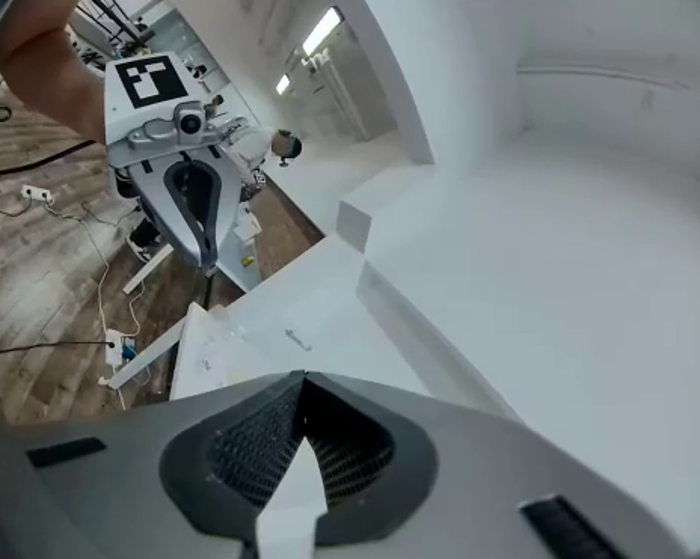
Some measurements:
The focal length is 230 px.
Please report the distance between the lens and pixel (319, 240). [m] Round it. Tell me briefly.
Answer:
Along the camera's viewing axis, pixel (319, 240) is 1.82m out.
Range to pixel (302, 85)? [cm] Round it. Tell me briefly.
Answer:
From the viewpoint of this photo, pixel (302, 85) is 303cm away.
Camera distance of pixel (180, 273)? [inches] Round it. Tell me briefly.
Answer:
Pixel (180, 273) sits 72in from the camera.
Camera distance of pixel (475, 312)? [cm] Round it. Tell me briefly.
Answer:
Pixel (475, 312) lies at roughly 75cm from the camera.
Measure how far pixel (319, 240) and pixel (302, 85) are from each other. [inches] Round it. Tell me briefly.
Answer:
Pixel (302, 85) lies at a distance from pixel (319, 240) of about 126in.
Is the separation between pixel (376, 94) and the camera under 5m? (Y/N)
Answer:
Y
